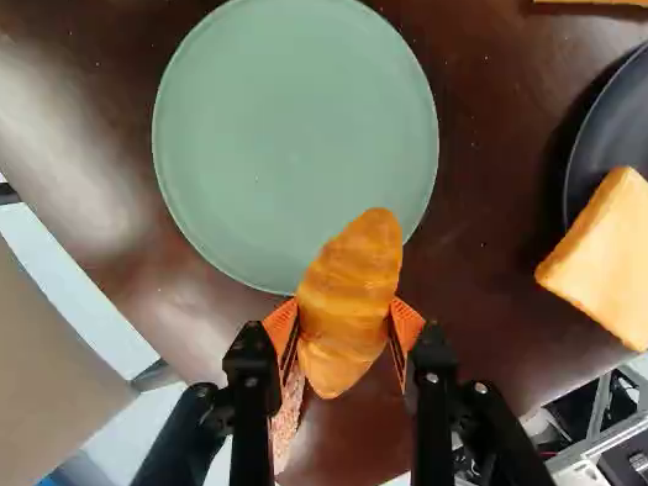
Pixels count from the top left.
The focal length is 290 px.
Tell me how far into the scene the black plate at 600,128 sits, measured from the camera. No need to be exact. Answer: 22 centimeters
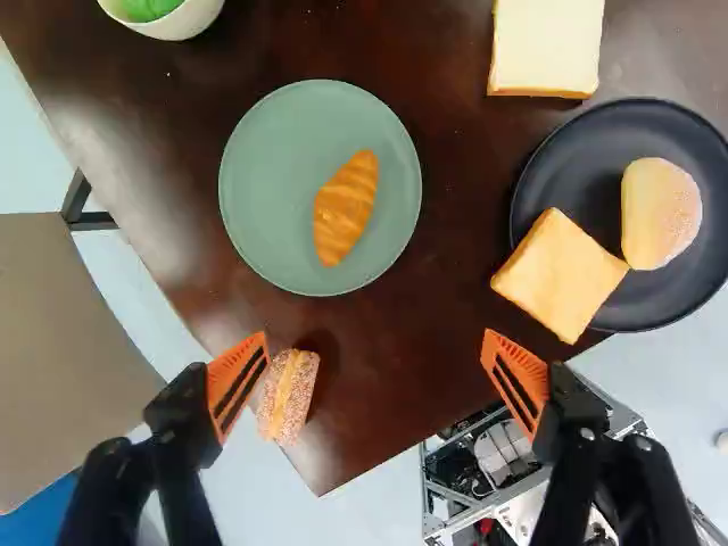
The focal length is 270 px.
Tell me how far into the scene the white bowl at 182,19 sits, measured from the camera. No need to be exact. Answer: 29 centimeters
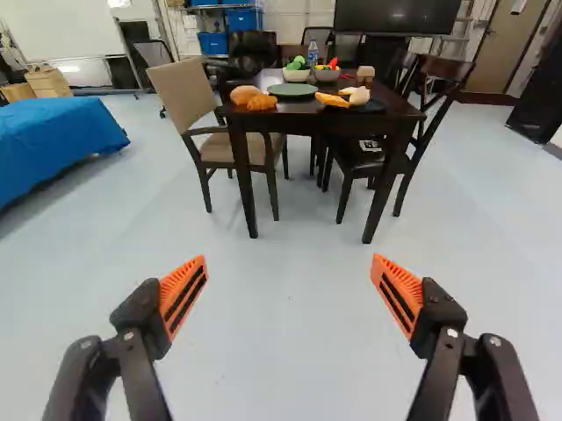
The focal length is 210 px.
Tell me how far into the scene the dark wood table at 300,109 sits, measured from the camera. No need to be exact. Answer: 82 centimeters
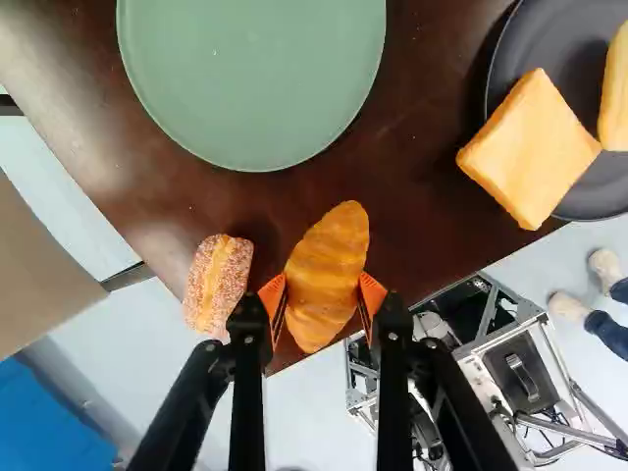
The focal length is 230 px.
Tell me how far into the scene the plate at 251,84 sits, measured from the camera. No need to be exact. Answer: 23 centimeters
